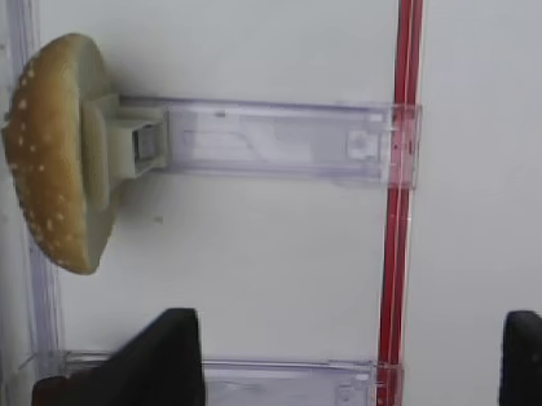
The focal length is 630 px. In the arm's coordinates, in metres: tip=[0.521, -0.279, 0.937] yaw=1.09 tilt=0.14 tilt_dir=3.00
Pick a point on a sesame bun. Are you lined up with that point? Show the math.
Sesame bun: at (66, 75)
Going straight down, the gripper lands at: (366, 164)
Error right in the picture ≈ -0.094 m
Error up in the picture ≈ 0.044 m
Picture right, in the arm's axes = (cos(yaw), sin(yaw)) = (cos(1.09), sin(1.09)) = (0.462, 0.887)
Picture up, in the arm's axes = (-sin(yaw), cos(yaw)) = (-0.887, 0.462)
Move = error right × picture right + error up × picture up = -0.094 × (0.462, 0.887) + 0.044 × (-0.887, 0.462) = (-0.082, -0.063) m
New position = tip + move = (0.521, -0.279) + (-0.082, -0.063) = (0.439, -0.342) m
Length of the move = √((-0.082)² + (-0.063)²) = 0.103 m
Lined up (within 0.02 m)? 0.103 ≥ 0.02, so no
